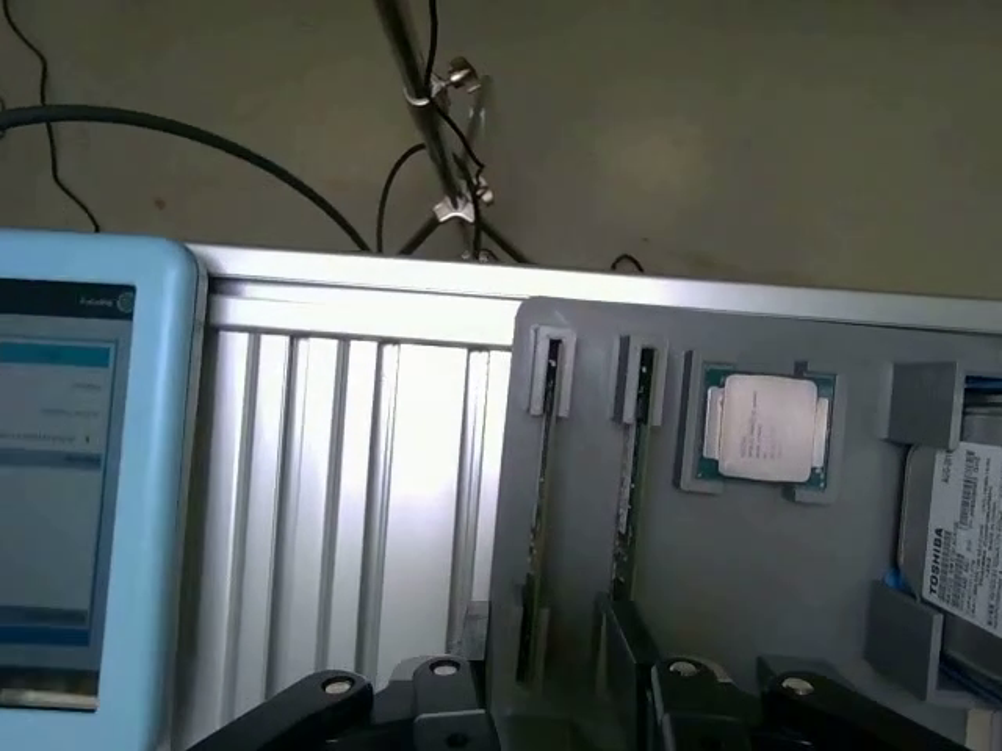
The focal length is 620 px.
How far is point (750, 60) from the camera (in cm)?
113.7
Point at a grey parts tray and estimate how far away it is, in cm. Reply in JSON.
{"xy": [752, 626], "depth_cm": 25.9}
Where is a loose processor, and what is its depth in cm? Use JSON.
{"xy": [766, 426], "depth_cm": 24.6}
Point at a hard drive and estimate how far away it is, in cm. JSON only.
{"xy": [958, 538], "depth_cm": 21.8}
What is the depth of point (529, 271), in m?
0.27
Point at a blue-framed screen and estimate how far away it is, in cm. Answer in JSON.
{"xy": [63, 471], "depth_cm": 23.8}
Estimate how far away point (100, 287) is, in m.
0.24
